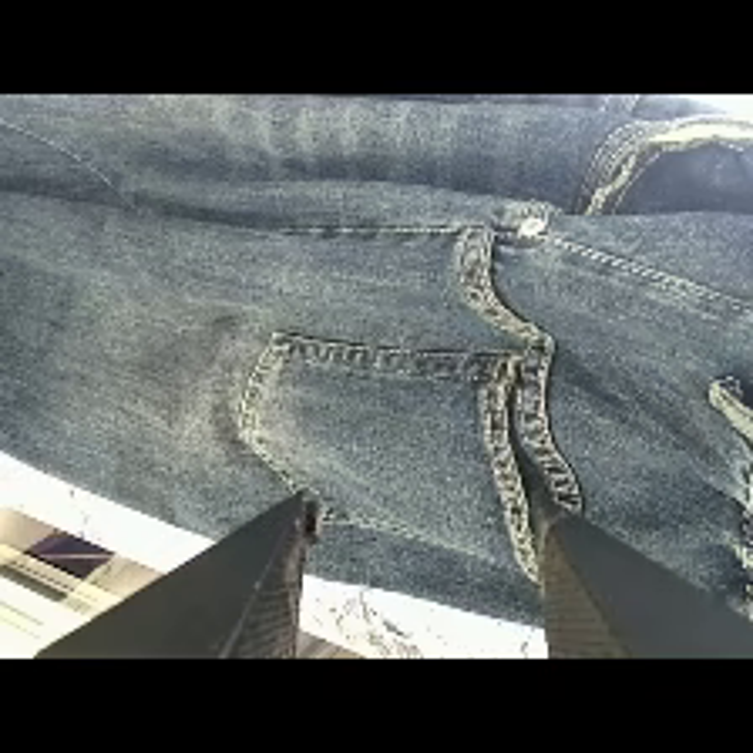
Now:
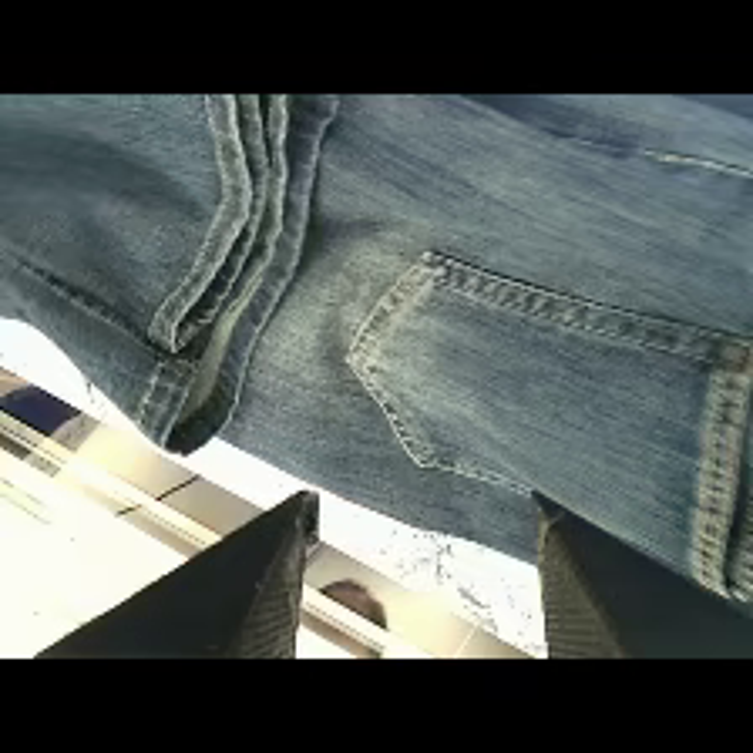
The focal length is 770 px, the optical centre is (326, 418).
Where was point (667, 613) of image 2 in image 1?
on the gripper
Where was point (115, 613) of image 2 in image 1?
on the gripper
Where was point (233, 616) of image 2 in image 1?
on the gripper
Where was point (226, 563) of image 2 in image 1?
on the gripper
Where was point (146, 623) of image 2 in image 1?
on the gripper
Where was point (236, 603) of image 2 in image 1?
on the gripper
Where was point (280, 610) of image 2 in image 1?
on the gripper
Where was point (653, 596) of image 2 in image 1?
on the gripper
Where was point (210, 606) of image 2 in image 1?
on the gripper
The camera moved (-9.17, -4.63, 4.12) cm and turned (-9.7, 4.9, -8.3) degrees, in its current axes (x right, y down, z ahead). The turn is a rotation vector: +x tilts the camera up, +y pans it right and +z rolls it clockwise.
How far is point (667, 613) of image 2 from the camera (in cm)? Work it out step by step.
Same point in image 1: it moves with the camera, so can't triangulate
Depth: about 10.9 cm
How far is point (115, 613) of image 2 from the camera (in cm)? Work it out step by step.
Same point in image 1: it moves with the camera, so can't triangulate
Depth: about 11.1 cm
